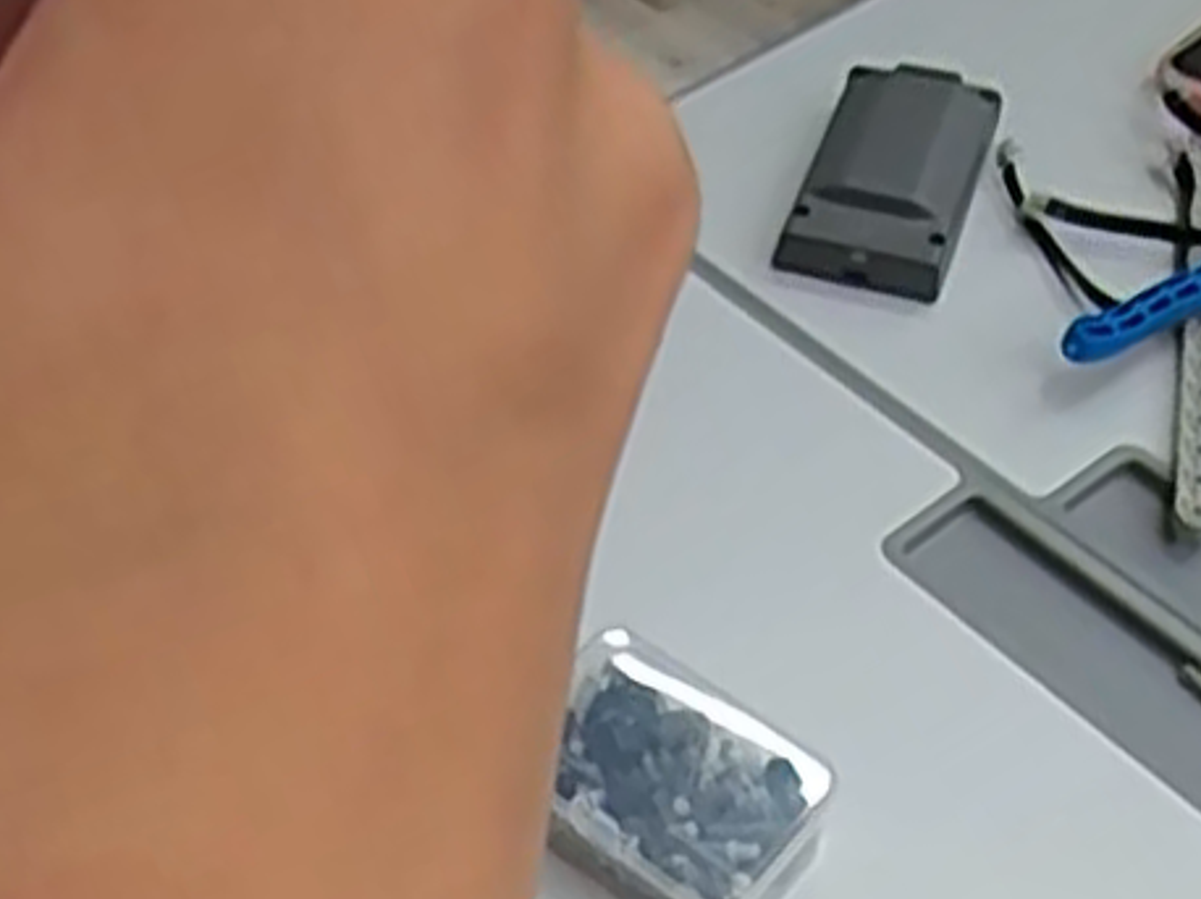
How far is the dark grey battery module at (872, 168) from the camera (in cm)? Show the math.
Edges: (928, 68), (851, 287)
Physical span ≈ 8.2 cm
Span in the image = √((928 - 851)² + (287 - 68)²) = 232 px
Focal length ≈ 1560 px
Depth = focal length · physical span / span in the image = 1560 · 8.2 / 232 = 55.1 cm
